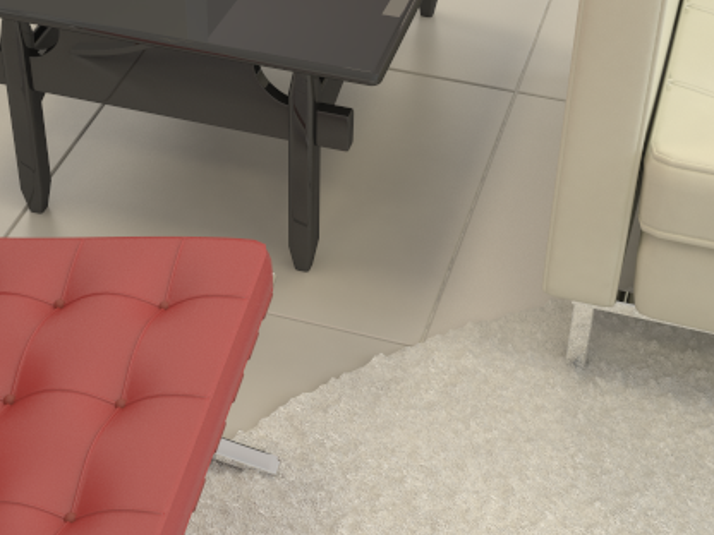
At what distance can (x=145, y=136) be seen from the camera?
8.67ft

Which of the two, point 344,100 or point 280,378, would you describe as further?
point 344,100

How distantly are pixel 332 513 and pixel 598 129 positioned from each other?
607mm

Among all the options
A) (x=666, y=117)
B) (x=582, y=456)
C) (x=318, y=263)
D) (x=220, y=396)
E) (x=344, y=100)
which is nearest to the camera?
(x=220, y=396)

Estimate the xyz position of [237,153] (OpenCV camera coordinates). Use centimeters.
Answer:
(-21, -20, 261)

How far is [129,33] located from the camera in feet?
6.99

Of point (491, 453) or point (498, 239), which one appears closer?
point (491, 453)

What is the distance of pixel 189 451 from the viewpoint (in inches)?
61.9

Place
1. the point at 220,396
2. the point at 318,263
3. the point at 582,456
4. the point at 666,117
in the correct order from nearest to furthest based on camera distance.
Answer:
the point at 220,396, the point at 666,117, the point at 582,456, the point at 318,263

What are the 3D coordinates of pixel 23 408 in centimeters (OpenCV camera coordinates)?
(-37, 15, 166)

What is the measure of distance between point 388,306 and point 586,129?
20.9 inches

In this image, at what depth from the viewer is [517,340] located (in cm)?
227

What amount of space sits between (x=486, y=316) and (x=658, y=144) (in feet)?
1.62

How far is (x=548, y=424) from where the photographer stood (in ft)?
7.06

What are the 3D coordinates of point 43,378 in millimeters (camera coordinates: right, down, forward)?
(-350, 123, 1694)

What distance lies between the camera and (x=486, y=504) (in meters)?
2.04

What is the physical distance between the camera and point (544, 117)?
272cm

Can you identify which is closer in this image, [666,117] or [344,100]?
[666,117]

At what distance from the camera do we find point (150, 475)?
1.55 meters

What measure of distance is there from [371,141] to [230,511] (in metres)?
0.86

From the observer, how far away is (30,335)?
1.75 metres

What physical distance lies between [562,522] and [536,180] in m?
0.73

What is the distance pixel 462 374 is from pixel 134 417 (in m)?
0.71
